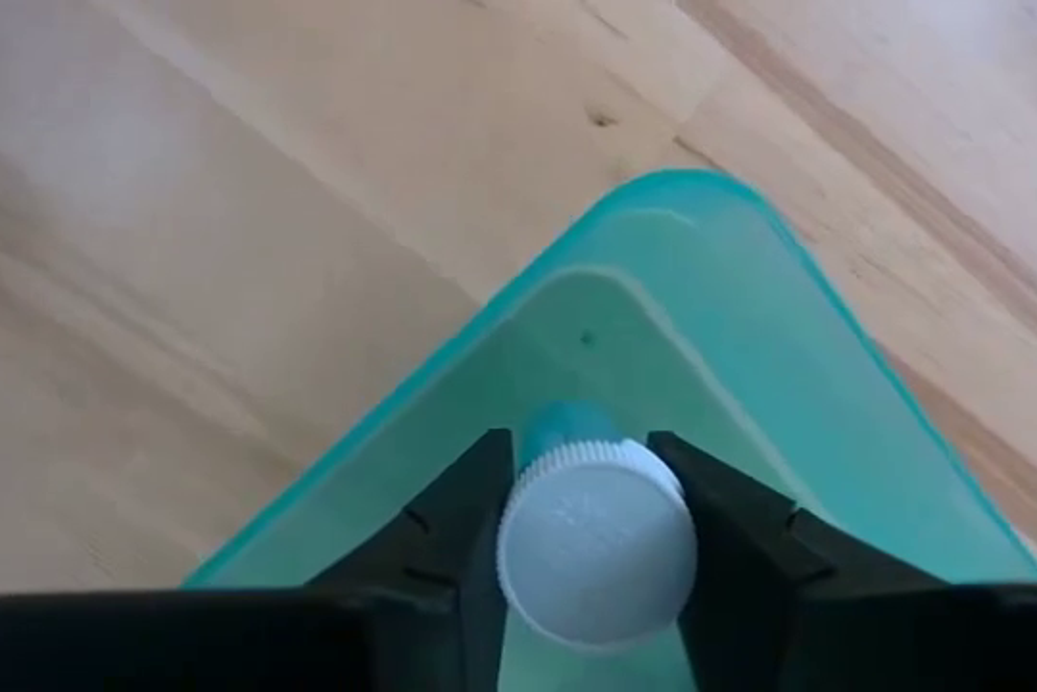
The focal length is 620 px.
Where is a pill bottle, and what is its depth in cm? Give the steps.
Pixel: (598, 543)
Endpoints: (571, 645), (629, 438)
Size in pixels = √((629 - 571)² + (645 - 438)²) = 215 px
True size ≈ 2.8 cm
Distance from the camera = focal length · true size / size in pixels = 620 · 2.8 / 215 = 8.1 cm
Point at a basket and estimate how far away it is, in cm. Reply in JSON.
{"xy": [807, 366], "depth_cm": 16.4}
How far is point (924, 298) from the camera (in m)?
0.166
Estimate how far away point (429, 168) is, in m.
0.151
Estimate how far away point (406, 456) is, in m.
0.155
